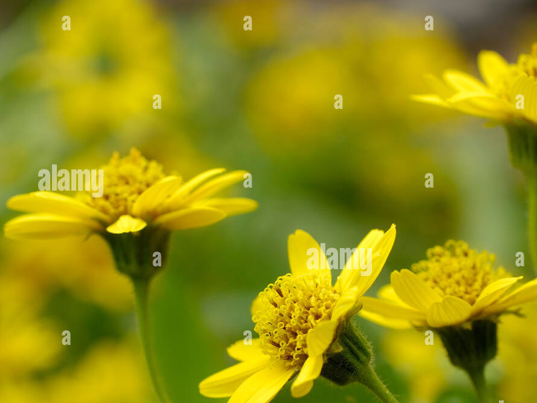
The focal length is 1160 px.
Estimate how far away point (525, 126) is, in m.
0.205
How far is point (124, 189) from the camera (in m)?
0.206
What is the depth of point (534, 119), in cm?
20.0
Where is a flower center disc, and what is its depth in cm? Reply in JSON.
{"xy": [459, 270], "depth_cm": 20.1}
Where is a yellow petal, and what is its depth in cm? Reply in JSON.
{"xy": [55, 205], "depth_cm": 19.8}
